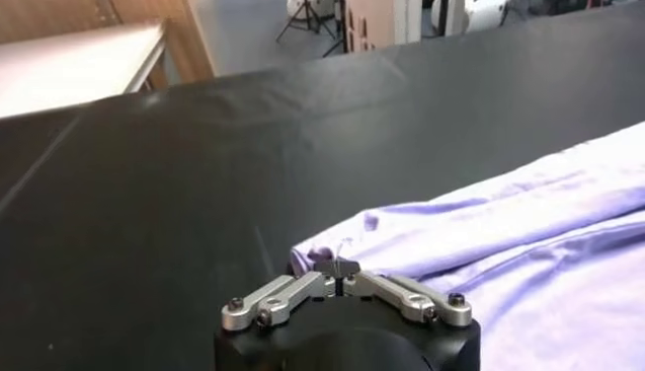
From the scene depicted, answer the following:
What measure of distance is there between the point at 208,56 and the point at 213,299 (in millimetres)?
1073

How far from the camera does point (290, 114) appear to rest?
0.525 meters

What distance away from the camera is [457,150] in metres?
0.391

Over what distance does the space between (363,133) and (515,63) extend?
28.6cm

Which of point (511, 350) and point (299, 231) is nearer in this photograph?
point (511, 350)

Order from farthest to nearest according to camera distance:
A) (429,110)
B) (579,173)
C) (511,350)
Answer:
(429,110), (579,173), (511,350)

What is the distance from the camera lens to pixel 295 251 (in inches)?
11.75

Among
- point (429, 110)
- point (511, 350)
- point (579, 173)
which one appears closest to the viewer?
point (511, 350)

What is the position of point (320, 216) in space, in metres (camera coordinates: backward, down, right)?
(-0.350, 0.032, -0.002)

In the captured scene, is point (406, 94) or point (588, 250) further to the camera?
point (406, 94)

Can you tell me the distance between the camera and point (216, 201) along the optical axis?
0.400m

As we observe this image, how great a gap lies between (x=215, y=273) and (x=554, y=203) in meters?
0.314

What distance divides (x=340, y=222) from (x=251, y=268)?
0.320ft

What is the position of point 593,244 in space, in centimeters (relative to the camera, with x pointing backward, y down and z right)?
(-26.0, 4.7, 21.5)

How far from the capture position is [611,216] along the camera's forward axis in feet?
0.910

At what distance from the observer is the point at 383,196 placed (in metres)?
0.357

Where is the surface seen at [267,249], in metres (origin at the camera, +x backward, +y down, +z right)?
(-0.328, 0.063, -0.054)

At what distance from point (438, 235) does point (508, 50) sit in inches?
17.37

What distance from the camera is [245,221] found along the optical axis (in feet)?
1.195

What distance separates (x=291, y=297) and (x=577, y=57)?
577mm

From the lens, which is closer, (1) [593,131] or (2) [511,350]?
(2) [511,350]

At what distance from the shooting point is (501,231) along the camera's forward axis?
0.274 metres

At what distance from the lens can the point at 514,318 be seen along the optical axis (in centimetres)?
23.5
